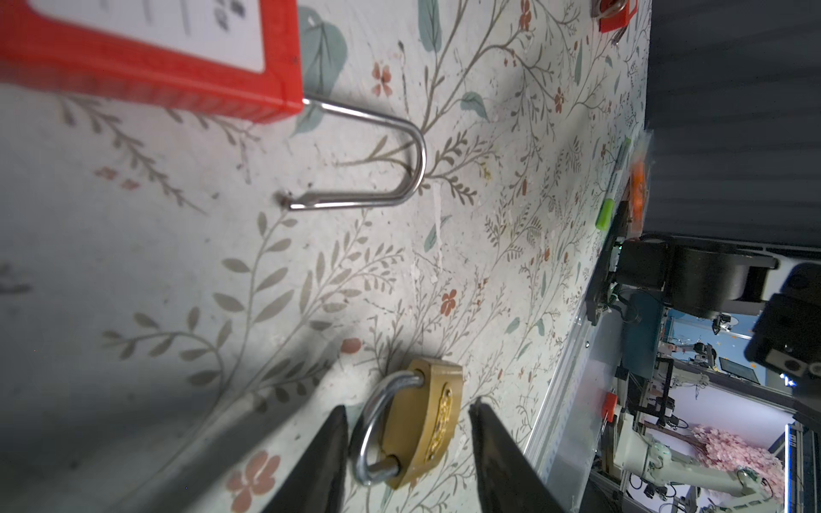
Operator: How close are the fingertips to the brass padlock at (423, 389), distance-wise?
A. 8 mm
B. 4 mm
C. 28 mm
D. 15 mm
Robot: C. 28 mm
